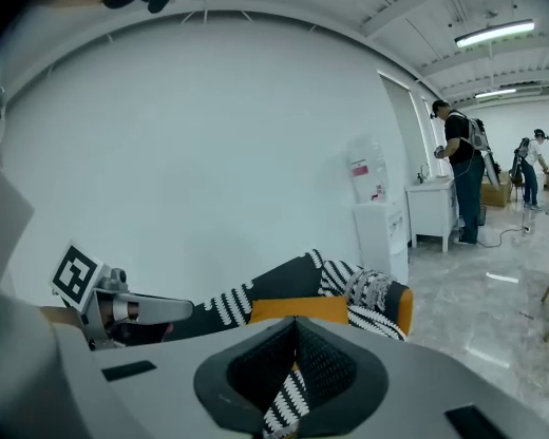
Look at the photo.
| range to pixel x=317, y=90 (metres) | 1.136 |
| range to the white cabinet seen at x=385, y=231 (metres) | 0.967 |
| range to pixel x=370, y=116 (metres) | 1.353 |
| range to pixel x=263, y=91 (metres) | 0.990 |
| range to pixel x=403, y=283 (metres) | 1.061 |
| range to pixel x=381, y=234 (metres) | 1.006 |
